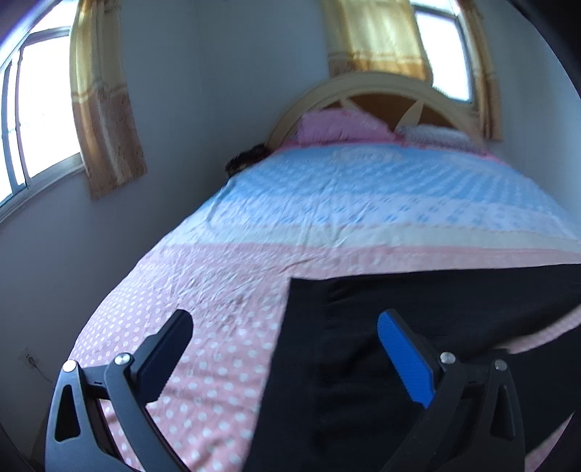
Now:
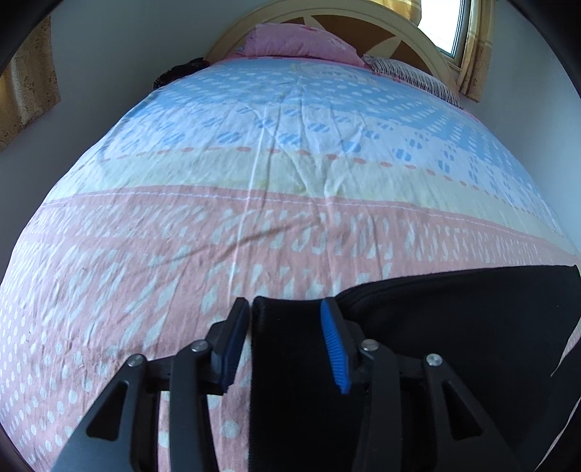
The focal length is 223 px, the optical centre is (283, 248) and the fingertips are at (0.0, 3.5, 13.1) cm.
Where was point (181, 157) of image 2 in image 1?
[262, 230]
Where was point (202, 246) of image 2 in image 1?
[274, 266]
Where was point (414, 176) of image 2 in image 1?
[392, 230]
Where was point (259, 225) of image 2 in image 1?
[299, 258]
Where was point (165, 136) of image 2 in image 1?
[250, 217]
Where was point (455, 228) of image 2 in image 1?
[413, 254]
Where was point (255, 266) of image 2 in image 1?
[295, 273]
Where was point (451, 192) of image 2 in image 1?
[419, 234]
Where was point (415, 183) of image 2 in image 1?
[391, 233]
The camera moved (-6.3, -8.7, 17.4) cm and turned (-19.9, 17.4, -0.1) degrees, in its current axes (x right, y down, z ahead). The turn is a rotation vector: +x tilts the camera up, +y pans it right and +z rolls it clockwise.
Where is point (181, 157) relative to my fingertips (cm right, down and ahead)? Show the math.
In image 1: (262, 230)
Lens distortion: too large to triangulate
Depth ≈ 20.2 cm
Right of the camera ≈ -10.7 cm
Down from the camera ≈ -9.5 cm
From the fingertips = (right, down, depth) - fingertips = (-10.7, -9.5, 20.2) - (0.0, 3.5, 13.1) = (-10.7, -13.0, 7.1) cm
Between the fingers? no
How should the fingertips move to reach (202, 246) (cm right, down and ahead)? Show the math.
In image 1: (274, 266)
Lens distortion: small
Corrected for the turn = (274, 266) rotated by (19.9, -17.4, 0.1) degrees = (201, 185)
Disparity in y = 185 - 246 = -61 px
Pixels from centre = 185 - 248 = -63 px
Depth = (focal length * move down - pixels from centre * move ahead) / disparity = (223 * (-8.7) - (-63) * 17.4) / (-61) = (-1940.1 - (-1096.2)) / (-61) = -843.9 / (-61) = 13.8 cm
Right of the camera ≈ -5.3 cm
Down from the camera ≈ -0.1 cm
From the fingertips = (right, down, depth) - fingertips = (-5.3, -0.1, 13.8) - (0.0, 3.5, 13.1) = (-5.3, -3.6, 0.7) cm
Between the fingers? no
